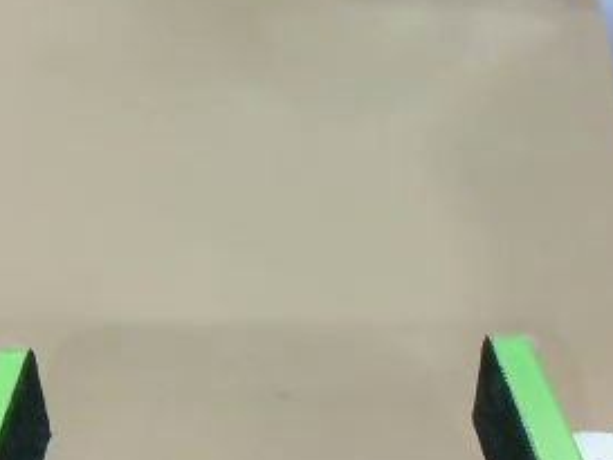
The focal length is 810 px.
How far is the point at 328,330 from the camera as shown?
0.514 m

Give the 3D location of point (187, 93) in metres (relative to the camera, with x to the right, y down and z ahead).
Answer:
(-0.084, -0.096, 0.569)

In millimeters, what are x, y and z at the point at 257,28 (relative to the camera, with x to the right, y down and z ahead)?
(-36, -148, 589)

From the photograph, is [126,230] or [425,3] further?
[425,3]

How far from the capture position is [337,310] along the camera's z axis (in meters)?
0.518

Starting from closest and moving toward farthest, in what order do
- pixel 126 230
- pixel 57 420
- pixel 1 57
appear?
pixel 57 420
pixel 126 230
pixel 1 57

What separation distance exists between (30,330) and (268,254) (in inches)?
6.36

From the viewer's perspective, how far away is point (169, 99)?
0.567 meters

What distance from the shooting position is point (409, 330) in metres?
0.516

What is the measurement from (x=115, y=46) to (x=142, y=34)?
22 millimetres

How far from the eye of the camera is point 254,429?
49.0 cm

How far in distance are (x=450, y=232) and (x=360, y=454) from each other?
157mm

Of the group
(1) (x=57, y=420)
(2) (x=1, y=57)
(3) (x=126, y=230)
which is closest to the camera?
(1) (x=57, y=420)

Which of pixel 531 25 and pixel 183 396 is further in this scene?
pixel 531 25

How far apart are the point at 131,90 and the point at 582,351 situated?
0.357 meters

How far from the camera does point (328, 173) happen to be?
55.1 cm

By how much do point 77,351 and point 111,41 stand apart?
231mm

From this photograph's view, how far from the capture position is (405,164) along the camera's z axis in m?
0.555

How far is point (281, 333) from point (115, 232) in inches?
5.03

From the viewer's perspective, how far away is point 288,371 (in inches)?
19.84

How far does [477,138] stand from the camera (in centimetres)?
56.5

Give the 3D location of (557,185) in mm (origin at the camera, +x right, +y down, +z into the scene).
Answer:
(175, -28, 553)

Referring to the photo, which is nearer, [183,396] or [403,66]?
[183,396]
